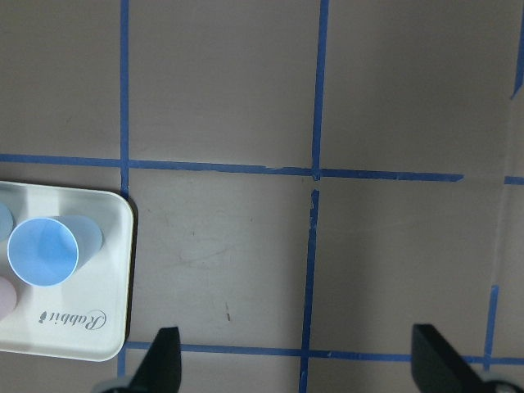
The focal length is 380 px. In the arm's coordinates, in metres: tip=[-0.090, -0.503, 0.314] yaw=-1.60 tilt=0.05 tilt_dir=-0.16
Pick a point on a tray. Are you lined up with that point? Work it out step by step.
Tray: at (74, 319)
Spot straight below the gripper: (274, 227)
Error right in the picture ~ -0.265 m
Error up in the picture ~ -0.116 m
Picture right, in the arm's axes = (cos(yaw), sin(yaw)) = (cos(-1.60), sin(-1.60)) = (-0.029, -1.000)
Picture up, in the arm's axes = (-sin(yaw), cos(yaw)) = (1.000, -0.029)
Move = error right * picture right + error up * picture up = -0.265 * (-0.029, -1.000) + (-0.116) * (1.000, -0.029) = (-0.108, 0.268) m
New position = tip + move = (-0.090, -0.503) + (-0.108, 0.268) = (-0.198, -0.235) m
Length of the move = sqrt((-0.108)**2 + 0.268**2) = 0.289 m
Lined up (within 0.02 m)? 0.289 >= 0.02, so no
